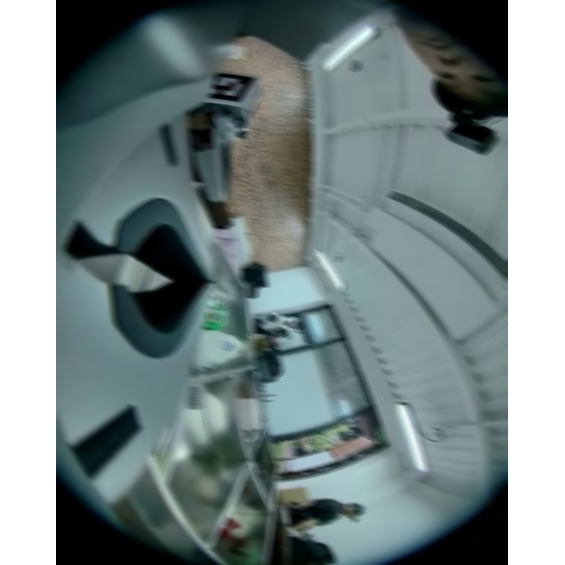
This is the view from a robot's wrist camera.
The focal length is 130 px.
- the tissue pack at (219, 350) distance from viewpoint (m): 0.26
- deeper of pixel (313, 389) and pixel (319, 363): pixel (319, 363)
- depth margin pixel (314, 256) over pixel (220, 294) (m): 3.31
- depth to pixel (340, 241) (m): 2.89
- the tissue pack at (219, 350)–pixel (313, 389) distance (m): 2.86
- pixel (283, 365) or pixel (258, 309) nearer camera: pixel (283, 365)
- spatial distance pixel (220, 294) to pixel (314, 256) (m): 3.64
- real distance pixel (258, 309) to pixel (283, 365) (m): 1.39
